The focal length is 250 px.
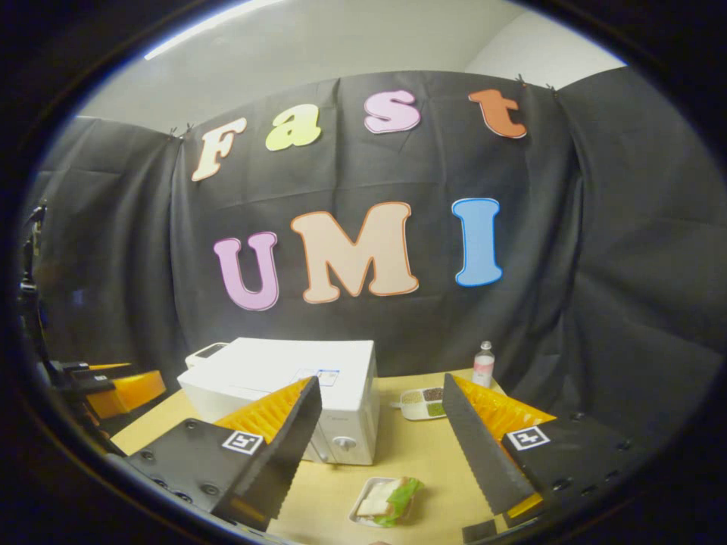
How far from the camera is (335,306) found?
30.34 inches

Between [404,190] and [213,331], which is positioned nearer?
[404,190]

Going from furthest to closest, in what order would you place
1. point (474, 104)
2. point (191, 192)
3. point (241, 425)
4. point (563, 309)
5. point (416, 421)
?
1. point (191, 192)
2. point (563, 309)
3. point (474, 104)
4. point (416, 421)
5. point (241, 425)

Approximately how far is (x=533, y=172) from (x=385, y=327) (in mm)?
795

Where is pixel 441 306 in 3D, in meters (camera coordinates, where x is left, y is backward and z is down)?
(-0.244, -0.729, 0.123)

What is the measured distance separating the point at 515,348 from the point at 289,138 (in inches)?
46.86

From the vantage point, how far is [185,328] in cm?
90.7

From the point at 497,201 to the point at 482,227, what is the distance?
113 mm

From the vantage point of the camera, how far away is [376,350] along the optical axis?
0.774 metres

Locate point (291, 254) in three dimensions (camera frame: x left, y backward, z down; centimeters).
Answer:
(23.9, -77.3, -6.7)

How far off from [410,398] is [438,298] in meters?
0.366

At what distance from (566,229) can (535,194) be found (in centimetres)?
18.7

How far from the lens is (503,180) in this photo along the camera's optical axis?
63.1cm

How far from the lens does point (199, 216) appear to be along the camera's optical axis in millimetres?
814

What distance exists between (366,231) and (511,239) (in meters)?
0.463

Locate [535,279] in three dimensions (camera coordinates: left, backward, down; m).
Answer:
(-0.575, -0.664, 0.024)

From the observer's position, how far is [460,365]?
0.748 m

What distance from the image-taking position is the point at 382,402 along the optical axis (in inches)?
25.25

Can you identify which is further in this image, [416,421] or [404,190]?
[404,190]

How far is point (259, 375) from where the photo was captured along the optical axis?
0.454 metres

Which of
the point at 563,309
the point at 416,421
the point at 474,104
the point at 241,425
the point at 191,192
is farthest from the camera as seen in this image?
the point at 191,192

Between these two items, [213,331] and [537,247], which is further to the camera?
[213,331]

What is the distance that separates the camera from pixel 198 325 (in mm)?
895
